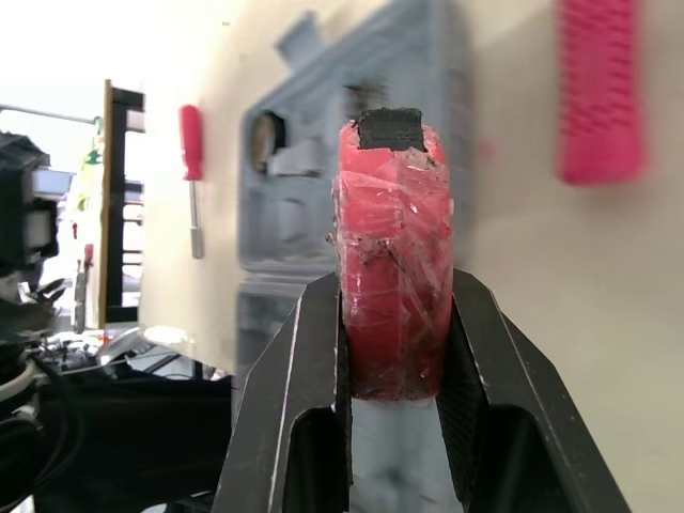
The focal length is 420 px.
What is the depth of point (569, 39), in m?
0.12
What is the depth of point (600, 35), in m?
0.12
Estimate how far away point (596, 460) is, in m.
0.06
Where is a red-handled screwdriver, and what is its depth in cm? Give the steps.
Position in the image: (190, 118)
Edge pixels: (189, 104), (200, 258)
Size in pixels = √((200 − 189)² + (258 − 104)²) = 154 px
Real size ≈ 16.7 cm
Depth = focal length × real size / size in pixels = 420 × 16.7 / 154 = 45.5 cm
